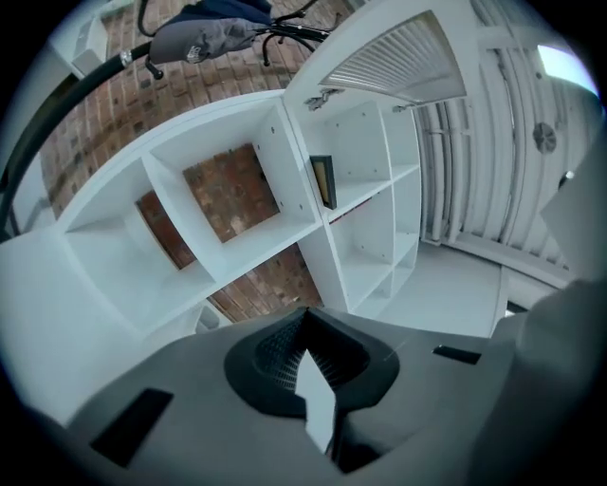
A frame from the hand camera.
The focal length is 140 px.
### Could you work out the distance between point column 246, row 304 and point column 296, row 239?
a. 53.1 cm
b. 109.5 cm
a. 53.1 cm

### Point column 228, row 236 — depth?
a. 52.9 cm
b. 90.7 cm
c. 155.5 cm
a. 52.9 cm

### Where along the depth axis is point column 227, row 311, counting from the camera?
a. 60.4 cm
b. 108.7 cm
a. 60.4 cm

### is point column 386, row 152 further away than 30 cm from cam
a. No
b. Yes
b. Yes

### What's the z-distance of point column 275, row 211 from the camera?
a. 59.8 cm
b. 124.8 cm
a. 59.8 cm

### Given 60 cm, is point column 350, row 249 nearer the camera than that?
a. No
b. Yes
a. No

